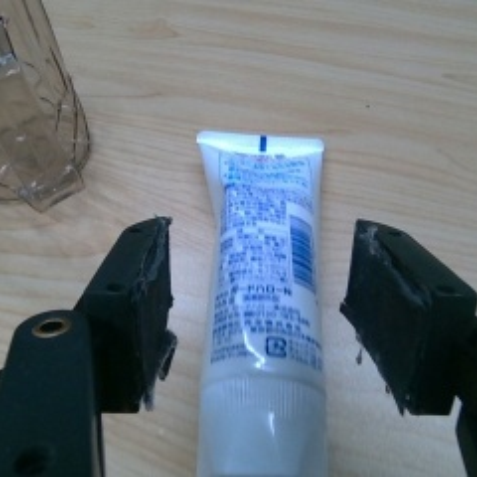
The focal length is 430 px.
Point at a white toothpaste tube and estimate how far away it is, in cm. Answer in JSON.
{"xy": [263, 386], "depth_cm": 11.8}
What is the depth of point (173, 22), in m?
0.30
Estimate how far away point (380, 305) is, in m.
0.09
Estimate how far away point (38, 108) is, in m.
0.19
